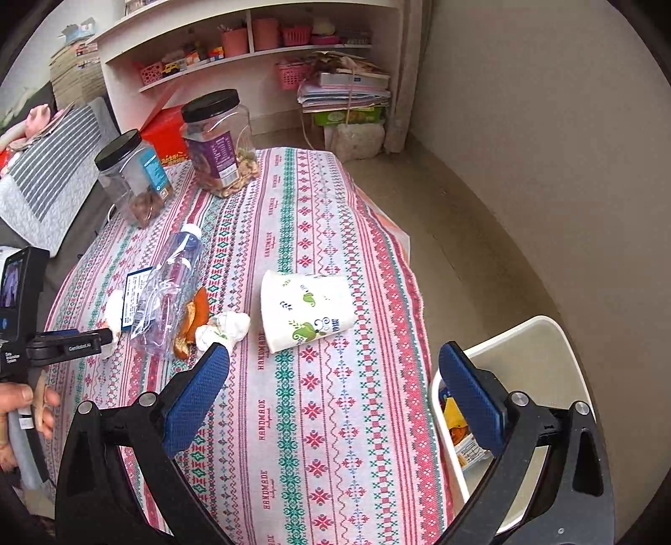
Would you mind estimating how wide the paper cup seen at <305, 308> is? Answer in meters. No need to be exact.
That'd be about 0.08 m.

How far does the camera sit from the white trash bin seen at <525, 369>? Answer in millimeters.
Roughly 311 mm.

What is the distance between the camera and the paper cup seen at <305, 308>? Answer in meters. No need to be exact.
0.23 m, roughly.

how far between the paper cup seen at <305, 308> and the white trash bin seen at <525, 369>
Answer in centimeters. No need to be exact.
Best guess: 36 cm.

